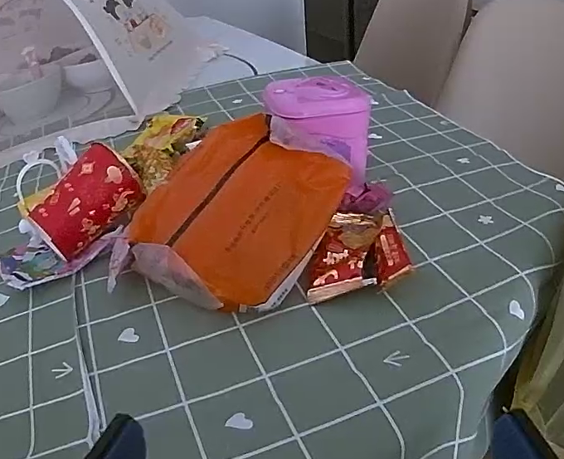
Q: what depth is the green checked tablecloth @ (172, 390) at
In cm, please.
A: 27.7 cm.
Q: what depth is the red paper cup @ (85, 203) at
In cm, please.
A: 34.5 cm.
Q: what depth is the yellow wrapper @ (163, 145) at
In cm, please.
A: 50.1 cm.
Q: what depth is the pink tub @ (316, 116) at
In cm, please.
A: 39.2 cm.
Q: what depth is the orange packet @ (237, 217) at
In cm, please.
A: 32.8 cm.
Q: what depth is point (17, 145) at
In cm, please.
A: 62.8 cm.
